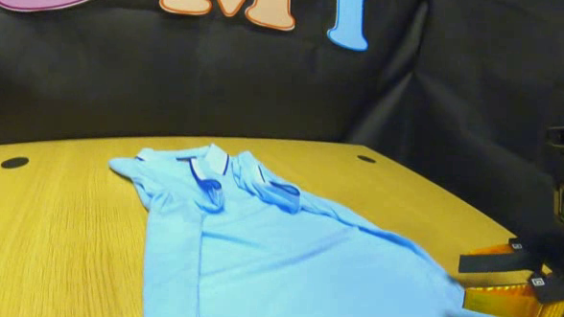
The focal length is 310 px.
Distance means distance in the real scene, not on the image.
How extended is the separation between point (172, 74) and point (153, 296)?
547 mm

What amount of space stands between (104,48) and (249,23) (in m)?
0.323

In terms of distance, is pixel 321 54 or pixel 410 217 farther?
pixel 321 54

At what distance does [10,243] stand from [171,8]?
0.571 m

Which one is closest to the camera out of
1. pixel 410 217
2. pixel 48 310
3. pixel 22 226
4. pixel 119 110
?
pixel 48 310

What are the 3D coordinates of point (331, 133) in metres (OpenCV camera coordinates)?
(0.147, -0.087, 0.902)

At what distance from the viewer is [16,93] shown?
43.4 centimetres

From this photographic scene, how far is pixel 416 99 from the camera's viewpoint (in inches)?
32.59

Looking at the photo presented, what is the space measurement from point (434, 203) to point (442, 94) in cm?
43.8

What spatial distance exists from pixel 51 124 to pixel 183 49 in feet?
1.090

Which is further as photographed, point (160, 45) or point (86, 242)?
point (160, 45)

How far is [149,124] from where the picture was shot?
0.631m

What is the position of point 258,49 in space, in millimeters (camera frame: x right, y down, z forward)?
(-42, -298, 691)

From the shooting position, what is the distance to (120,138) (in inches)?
23.42

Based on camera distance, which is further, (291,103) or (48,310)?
(291,103)

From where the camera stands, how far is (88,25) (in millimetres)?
468

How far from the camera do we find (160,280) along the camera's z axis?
0.213 meters

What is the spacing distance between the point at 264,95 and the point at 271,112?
0.057 m

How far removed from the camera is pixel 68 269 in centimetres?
19.8

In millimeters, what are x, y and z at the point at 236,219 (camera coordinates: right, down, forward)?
(-50, 77, 330)

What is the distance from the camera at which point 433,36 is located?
80.0cm

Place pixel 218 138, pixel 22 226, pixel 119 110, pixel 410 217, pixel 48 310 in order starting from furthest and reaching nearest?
pixel 218 138 → pixel 119 110 → pixel 410 217 → pixel 22 226 → pixel 48 310

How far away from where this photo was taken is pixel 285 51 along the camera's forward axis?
73.1 cm
